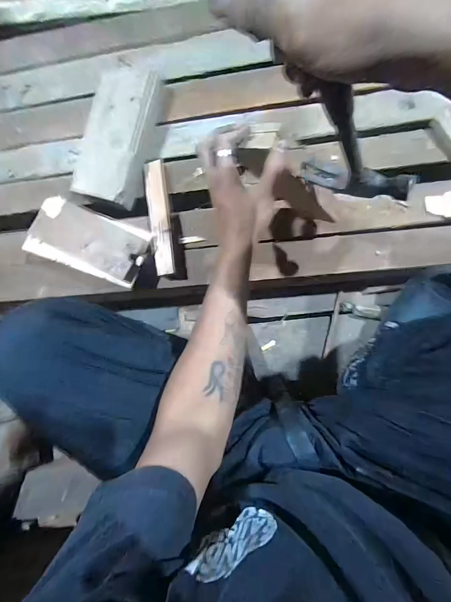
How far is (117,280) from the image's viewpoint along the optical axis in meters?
0.52

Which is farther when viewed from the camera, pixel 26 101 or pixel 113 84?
pixel 26 101

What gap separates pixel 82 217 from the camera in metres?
0.54

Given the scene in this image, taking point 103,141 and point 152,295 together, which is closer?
point 103,141

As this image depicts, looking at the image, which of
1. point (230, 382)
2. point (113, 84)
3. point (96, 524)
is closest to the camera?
point (96, 524)

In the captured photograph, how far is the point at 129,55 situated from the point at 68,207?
0.31 meters

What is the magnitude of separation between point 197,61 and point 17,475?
3.039ft

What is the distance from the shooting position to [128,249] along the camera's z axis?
51.5cm

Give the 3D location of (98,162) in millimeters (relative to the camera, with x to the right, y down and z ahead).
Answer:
(-231, -251, 539)

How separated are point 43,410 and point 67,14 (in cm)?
87.1

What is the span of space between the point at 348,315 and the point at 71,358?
549mm

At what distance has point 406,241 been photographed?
544 mm

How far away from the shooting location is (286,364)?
67.4cm

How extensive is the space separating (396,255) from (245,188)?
0.36 m

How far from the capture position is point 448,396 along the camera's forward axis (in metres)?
0.30

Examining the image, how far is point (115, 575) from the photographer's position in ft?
0.61

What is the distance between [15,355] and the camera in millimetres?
307

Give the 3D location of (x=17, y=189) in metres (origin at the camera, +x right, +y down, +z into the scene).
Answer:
(-0.403, -0.215, 0.574)

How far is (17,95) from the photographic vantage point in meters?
0.60

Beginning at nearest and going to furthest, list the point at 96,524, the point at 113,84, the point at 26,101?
the point at 96,524
the point at 113,84
the point at 26,101

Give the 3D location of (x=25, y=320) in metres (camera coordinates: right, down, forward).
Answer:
(-0.209, 0.021, 0.310)

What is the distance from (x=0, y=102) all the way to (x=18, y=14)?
0.28 meters

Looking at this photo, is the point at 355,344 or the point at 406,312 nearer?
the point at 406,312
